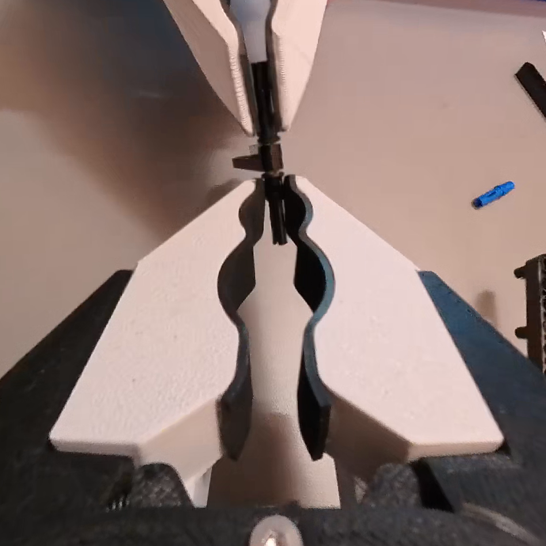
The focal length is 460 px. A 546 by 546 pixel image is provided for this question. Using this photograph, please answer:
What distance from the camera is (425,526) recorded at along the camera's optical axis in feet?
0.179

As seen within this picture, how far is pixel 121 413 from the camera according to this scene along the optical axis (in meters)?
0.070

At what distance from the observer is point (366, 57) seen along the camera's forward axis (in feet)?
0.818

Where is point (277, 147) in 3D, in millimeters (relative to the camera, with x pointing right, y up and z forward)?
(1, 39, 137)

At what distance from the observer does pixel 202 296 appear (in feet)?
0.292

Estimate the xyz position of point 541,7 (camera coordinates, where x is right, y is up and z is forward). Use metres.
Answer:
(0.187, 0.186, 0.303)

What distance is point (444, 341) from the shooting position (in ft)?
0.264

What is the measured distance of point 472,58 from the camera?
0.265m

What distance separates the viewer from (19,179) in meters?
0.183

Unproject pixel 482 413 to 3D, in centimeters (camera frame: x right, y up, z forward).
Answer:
(3.0, -2.0, 7.0)

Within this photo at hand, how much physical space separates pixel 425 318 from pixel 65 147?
0.169 metres

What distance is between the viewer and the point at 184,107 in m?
0.212

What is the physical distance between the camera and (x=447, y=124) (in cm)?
23.8

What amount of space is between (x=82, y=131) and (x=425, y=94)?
6.99 inches
